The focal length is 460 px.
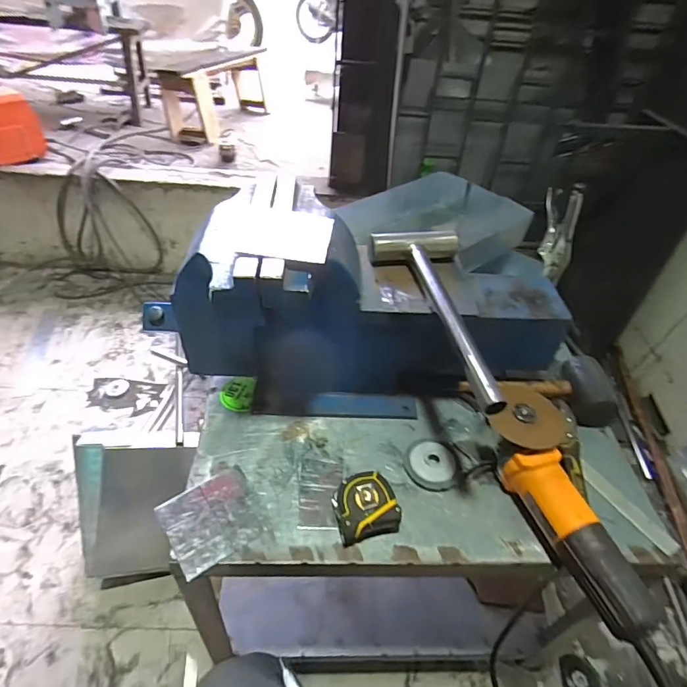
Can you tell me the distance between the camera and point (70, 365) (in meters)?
1.387

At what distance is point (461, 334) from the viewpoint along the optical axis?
513 mm

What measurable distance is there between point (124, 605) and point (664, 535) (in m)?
0.971

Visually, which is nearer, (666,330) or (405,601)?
(405,601)

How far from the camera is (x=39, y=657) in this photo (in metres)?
0.870

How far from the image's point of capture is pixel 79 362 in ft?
4.585

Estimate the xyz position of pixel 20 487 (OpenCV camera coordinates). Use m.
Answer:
(-0.778, 0.348, 1.110)

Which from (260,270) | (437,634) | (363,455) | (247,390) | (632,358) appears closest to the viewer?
(260,270)

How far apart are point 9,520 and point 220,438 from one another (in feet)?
2.560

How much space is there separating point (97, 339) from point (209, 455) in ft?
3.548

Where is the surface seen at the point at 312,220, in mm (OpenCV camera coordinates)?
(-39, -153, 570)

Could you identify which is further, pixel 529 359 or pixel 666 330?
pixel 666 330

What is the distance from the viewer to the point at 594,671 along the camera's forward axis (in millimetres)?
902

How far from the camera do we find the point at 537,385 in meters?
0.700

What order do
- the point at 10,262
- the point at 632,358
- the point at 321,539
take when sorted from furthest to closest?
the point at 10,262 > the point at 632,358 > the point at 321,539

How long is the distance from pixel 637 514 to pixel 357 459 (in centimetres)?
36.3

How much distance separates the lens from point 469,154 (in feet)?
5.018

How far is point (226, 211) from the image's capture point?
586 millimetres

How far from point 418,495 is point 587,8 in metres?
1.396

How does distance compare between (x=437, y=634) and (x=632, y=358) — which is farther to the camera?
(x=632, y=358)

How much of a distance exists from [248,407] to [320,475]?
0.151 metres

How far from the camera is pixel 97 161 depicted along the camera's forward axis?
4.986 feet

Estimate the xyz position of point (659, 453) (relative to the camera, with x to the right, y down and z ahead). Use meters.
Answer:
(0.857, 0.297, 1.249)
